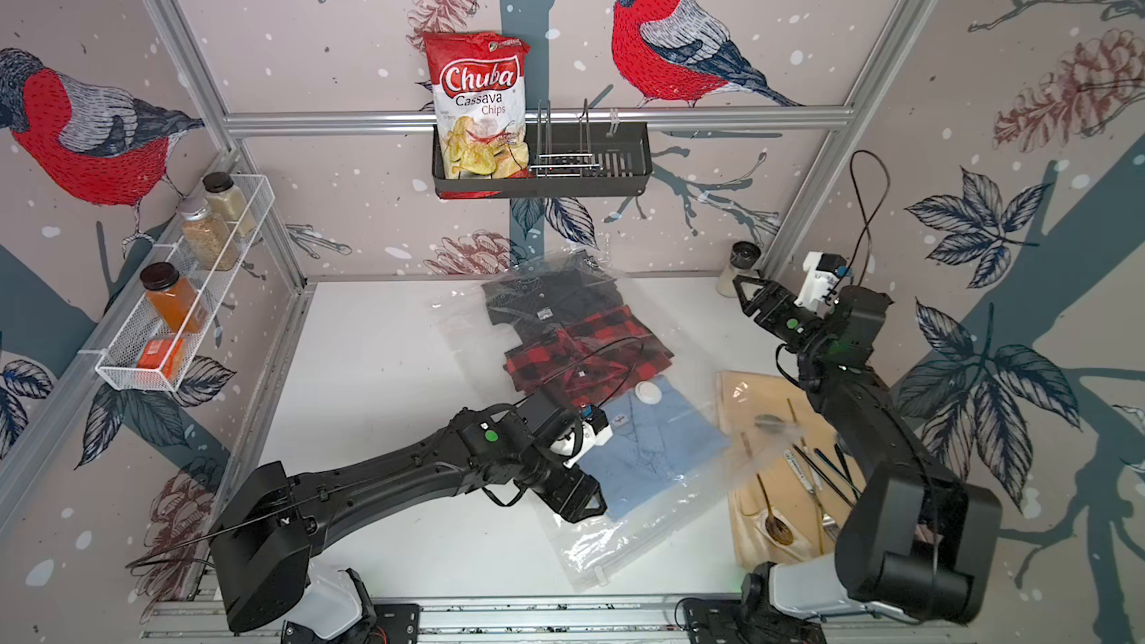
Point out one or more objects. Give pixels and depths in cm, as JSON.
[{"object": "pepper grinder black cap", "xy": [743, 255], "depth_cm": 111.6}, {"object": "spice jar black lid", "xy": [216, 182], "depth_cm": 81.7}, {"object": "small orange box", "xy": [157, 354], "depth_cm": 68.0}, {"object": "red Chuba cassava chips bag", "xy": [478, 81], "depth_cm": 83.2}, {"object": "orange sauce jar", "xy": [169, 293], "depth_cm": 67.3}]
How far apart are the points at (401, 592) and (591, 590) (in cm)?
30.4
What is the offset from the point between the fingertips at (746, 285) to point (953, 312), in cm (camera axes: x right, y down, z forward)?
27.9, 4.7, -8.6
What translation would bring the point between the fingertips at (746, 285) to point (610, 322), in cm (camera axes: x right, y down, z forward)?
-17.8, 6.5, 25.9
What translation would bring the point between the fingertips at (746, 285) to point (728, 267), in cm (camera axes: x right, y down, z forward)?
10.6, -6.1, 30.5
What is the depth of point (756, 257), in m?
1.12
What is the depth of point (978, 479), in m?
0.73
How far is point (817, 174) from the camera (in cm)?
103.9
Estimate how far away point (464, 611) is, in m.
0.78
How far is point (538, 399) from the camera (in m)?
0.60
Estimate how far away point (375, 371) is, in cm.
107.2
